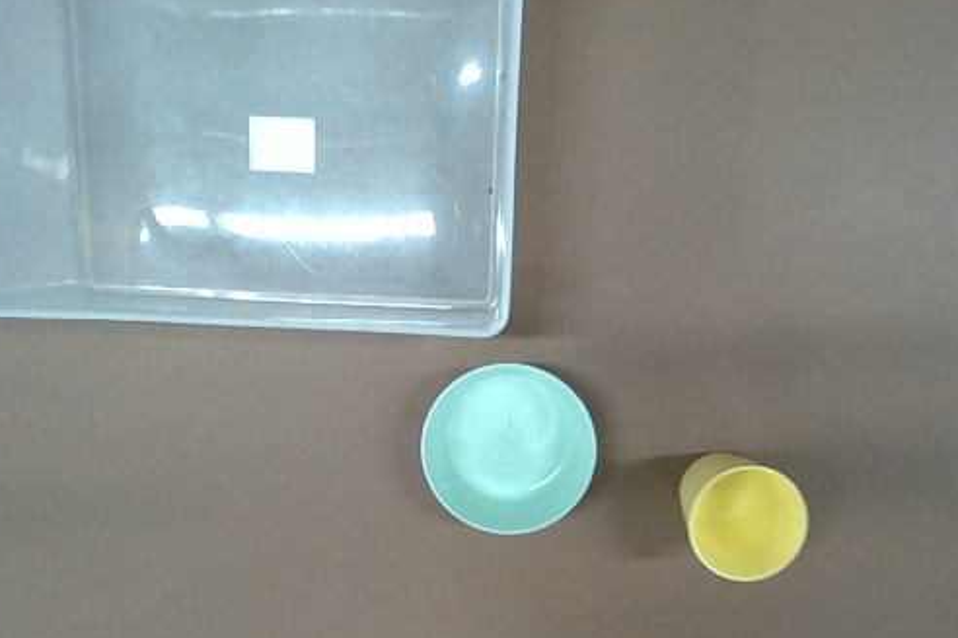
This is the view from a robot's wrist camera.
Moving the cup which way, right or left, would make it less off-centre in the picture?
left
Suppose someone pokes the cup so it slides right in the picture; does it go away from the centre or toward the centre of the frame?
away from the centre
